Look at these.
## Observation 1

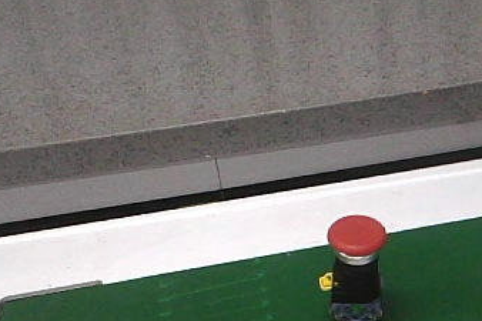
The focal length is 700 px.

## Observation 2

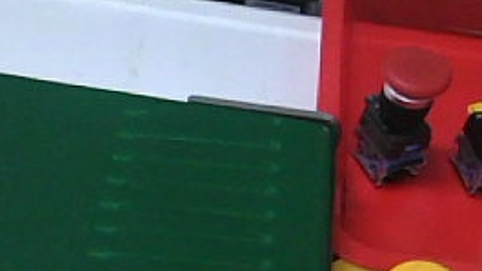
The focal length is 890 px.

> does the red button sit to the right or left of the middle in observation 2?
right
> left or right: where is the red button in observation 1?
right
